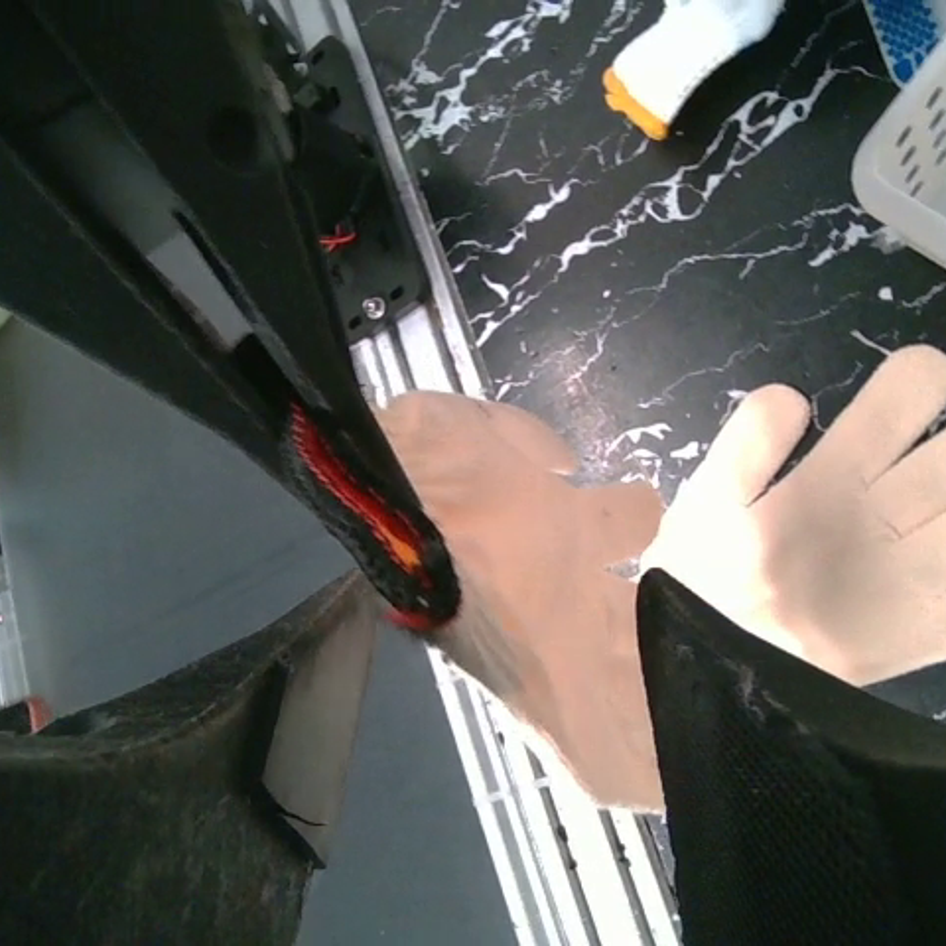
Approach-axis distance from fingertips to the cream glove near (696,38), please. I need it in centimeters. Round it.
29 centimeters
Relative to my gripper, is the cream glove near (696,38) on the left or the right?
right
